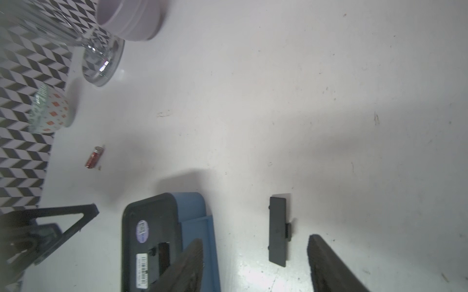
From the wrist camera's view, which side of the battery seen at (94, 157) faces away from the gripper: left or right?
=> Left
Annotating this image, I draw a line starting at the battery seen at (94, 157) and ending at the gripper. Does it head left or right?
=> Right
